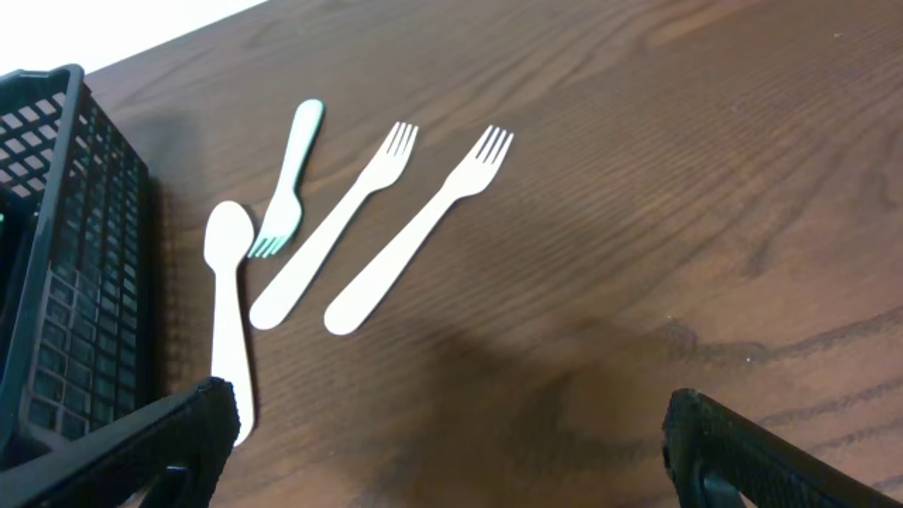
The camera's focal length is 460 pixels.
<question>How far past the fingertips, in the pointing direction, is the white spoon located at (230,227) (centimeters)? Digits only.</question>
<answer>21.0</answer>
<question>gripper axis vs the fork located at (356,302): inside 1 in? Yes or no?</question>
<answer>no</answer>
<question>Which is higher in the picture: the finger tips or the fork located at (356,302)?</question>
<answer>the fork located at (356,302)</answer>
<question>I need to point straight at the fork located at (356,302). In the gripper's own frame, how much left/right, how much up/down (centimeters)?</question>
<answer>left: 5.1; down: 5.9</answer>
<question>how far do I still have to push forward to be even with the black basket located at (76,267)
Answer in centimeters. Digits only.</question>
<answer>12.7</answer>
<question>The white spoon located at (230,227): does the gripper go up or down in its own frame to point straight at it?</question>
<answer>down</answer>
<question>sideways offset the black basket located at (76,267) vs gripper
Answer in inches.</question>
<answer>left: 7.2</answer>
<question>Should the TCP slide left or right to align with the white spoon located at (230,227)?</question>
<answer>left</answer>
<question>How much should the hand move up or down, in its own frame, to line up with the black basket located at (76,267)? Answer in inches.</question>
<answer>down: 1.1</answer>
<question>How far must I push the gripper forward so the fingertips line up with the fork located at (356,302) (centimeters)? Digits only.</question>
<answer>14.6</answer>
